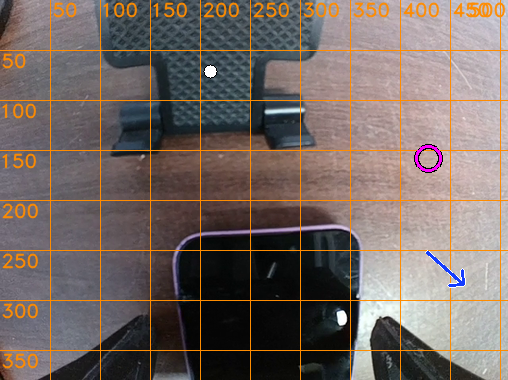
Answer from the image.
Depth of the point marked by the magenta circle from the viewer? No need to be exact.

About 12 centimeters from the camera.

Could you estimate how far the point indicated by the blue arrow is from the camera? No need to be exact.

Roughly 12 centimeters.

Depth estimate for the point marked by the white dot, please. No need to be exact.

That's 8 centimeters.

